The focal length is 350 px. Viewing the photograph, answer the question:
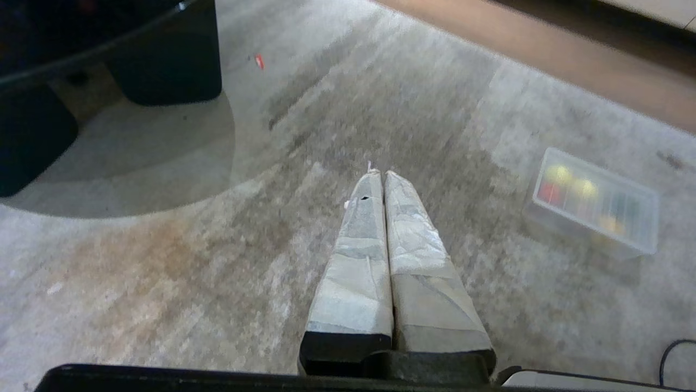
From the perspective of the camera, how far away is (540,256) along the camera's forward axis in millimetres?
790

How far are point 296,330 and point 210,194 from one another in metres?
0.369

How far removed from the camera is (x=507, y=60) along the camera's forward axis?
3.800ft

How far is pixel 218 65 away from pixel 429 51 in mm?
664

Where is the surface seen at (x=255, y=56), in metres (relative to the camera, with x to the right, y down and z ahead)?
(-0.281, -0.441, 1.072)

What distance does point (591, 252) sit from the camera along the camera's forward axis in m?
0.805

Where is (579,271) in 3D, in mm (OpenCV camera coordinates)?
(518, 156, 779)

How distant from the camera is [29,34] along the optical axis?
42.7 centimetres

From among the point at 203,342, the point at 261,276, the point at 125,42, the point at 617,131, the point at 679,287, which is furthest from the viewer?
the point at 617,131

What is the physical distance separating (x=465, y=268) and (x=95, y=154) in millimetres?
903

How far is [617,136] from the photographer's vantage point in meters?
1.008

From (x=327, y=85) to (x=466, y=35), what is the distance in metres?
0.566

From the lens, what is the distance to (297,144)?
35.61 inches

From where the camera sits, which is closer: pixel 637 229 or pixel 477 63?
pixel 637 229

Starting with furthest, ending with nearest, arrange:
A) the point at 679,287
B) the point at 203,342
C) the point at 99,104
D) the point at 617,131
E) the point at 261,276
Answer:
the point at 617,131
the point at 99,104
the point at 679,287
the point at 261,276
the point at 203,342

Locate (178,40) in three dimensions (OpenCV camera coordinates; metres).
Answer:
(-0.375, -0.355, 0.773)

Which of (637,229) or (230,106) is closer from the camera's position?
(637,229)

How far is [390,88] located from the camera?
1.040m

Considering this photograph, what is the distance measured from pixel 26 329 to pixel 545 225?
1080mm

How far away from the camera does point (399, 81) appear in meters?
1.058

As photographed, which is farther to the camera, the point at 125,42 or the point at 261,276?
the point at 261,276

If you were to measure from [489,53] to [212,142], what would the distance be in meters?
0.930

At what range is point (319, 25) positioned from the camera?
1180mm
